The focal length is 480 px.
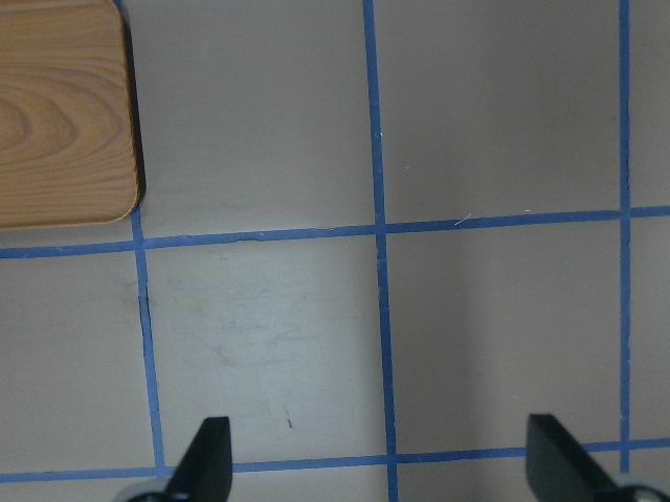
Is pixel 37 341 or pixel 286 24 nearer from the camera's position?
pixel 286 24

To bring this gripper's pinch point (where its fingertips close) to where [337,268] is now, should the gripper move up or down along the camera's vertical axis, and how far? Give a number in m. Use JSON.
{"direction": "up", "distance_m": 0.040}

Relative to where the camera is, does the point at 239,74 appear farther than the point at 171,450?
No

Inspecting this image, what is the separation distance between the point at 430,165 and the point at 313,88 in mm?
136

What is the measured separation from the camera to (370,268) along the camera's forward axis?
1.589 feet

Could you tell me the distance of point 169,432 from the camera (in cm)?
50.3

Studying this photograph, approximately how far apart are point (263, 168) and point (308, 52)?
11.9 centimetres

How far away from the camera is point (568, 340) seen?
1.604 feet

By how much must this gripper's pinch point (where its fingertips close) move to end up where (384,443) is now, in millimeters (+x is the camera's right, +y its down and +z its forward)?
(35, 143, 341)

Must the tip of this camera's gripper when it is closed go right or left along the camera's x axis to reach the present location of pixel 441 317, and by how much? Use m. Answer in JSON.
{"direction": "right", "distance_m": 0.091}

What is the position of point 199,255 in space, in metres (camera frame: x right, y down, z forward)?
(-0.140, 0.006, 0.485)

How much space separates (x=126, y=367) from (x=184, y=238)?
0.484 feet

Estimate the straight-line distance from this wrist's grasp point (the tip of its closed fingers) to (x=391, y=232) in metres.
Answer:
0.332

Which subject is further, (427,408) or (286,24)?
(427,408)

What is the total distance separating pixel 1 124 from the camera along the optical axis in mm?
472

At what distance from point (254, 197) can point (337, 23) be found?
0.605ft

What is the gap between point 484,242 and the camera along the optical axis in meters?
0.481

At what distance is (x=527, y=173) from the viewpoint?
1.554ft

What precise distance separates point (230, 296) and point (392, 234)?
174mm

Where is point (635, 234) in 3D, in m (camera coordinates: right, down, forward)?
(0.293, -0.015, 0.478)

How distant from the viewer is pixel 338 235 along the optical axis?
1.581ft

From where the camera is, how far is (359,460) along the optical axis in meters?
0.503

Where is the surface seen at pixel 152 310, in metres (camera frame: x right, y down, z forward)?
(-0.190, 0.061, 0.491)

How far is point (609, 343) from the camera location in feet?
1.603

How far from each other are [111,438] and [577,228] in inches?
20.53
